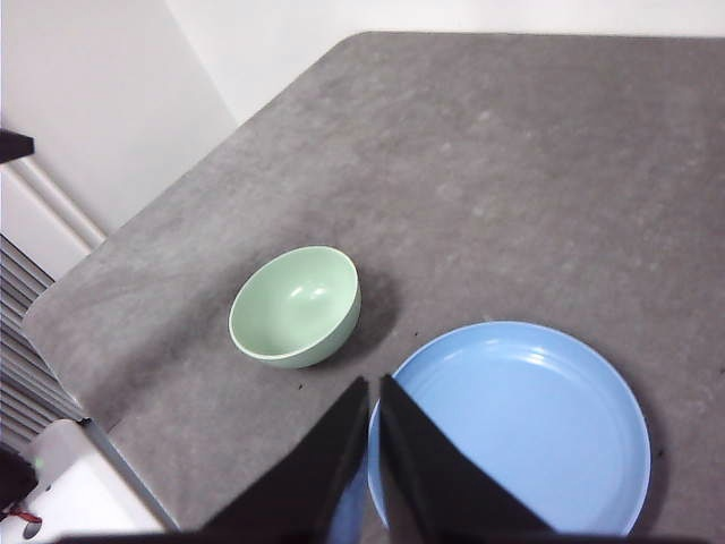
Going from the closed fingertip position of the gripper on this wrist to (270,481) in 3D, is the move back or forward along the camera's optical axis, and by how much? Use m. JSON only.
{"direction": "back", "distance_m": 0.045}

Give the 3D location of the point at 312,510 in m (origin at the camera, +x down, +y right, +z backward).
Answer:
(0.033, -0.008, -0.070)

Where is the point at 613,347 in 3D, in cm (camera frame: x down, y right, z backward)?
(6.2, 19.5, -41.5)

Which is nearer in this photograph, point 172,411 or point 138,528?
point 138,528

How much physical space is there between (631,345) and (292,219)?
42.7 cm

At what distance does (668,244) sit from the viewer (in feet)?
1.511

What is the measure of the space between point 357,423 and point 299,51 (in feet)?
3.929

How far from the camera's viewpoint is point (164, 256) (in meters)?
0.712

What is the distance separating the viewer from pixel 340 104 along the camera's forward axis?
0.838 meters

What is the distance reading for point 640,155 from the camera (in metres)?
0.543

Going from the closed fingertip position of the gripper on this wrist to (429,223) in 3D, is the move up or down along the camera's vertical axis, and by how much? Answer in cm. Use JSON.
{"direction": "up", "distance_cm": 8.3}

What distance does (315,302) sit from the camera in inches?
21.83

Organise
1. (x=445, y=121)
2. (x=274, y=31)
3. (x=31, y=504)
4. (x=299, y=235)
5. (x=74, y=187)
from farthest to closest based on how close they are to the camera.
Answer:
(x=74, y=187)
(x=274, y=31)
(x=445, y=121)
(x=299, y=235)
(x=31, y=504)

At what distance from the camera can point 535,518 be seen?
0.228ft

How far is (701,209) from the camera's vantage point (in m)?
0.474

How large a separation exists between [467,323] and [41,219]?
1317mm

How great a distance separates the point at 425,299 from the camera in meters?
0.511

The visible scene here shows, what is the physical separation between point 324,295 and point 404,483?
0.470 m

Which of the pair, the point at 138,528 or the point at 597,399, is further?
the point at 138,528

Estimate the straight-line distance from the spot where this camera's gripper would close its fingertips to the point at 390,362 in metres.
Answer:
0.356

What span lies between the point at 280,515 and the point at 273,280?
50.4cm

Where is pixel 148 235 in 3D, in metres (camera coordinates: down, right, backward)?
(-0.052, -0.331, -0.763)

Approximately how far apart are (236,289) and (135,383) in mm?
150

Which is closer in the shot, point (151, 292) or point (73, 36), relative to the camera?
point (151, 292)

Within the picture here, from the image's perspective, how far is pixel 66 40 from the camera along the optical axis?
1199 millimetres

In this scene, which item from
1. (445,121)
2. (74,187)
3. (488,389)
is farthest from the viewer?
(74,187)

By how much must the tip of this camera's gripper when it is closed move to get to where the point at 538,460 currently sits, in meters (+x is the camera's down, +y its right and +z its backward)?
(0.110, 0.121, -0.253)
